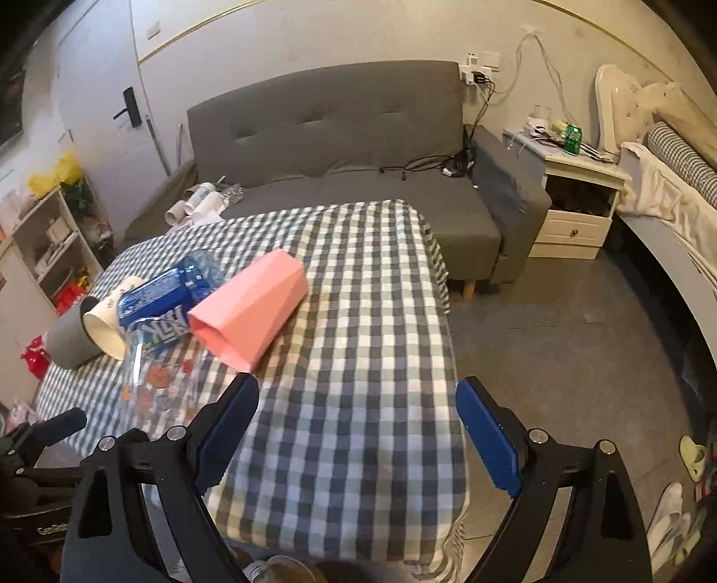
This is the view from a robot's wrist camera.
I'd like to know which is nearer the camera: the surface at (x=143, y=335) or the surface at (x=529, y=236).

surface at (x=143, y=335)

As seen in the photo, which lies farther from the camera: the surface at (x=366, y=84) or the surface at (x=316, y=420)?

surface at (x=366, y=84)

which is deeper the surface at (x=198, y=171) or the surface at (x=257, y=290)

surface at (x=198, y=171)

